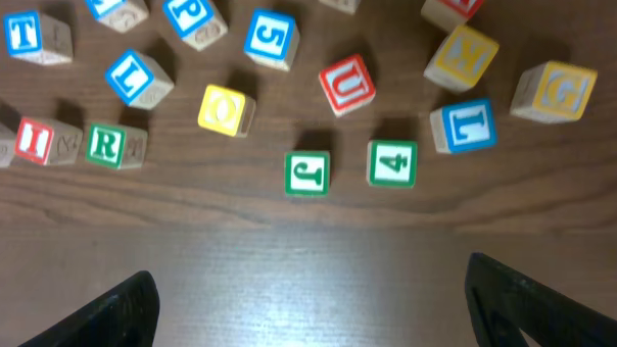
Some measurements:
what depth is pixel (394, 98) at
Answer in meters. 0.250 m.
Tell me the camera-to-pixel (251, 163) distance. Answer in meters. 0.265 m.
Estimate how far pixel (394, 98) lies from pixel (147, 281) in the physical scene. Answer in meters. 0.211 m.
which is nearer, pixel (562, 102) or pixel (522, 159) Pixel (562, 102).
